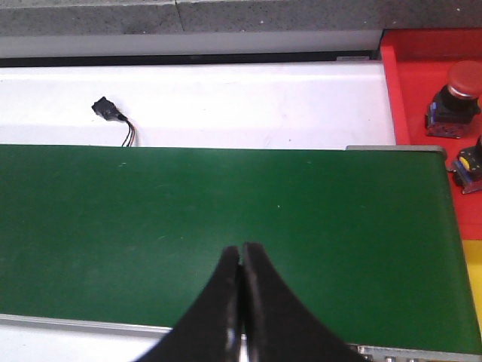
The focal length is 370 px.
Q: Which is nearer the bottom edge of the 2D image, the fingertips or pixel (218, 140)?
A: the fingertips
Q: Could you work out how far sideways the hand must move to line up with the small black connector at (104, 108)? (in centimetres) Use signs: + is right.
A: -15.6
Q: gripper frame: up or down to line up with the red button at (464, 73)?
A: up
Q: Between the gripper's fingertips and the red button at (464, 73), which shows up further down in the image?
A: the gripper's fingertips
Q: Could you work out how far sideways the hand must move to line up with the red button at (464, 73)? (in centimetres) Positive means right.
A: 19.1
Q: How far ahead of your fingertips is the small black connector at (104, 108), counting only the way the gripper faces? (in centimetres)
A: 33.0
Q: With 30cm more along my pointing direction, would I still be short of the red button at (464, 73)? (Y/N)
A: N
